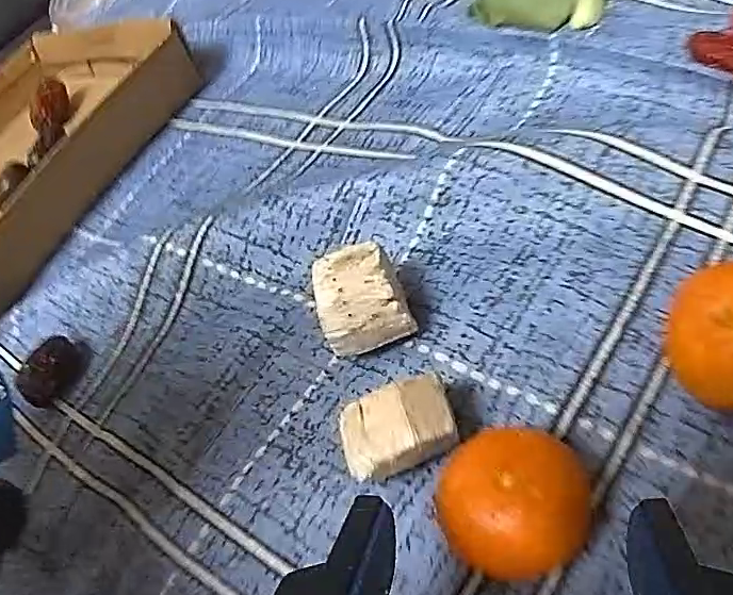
direct distance the orange at (515,501)–point (376,403): 0.039 meters
the orange at (515,501) compared to point (5,77), nearer: the orange at (515,501)
closer to viewer point (376,403) vs point (118,343): point (376,403)
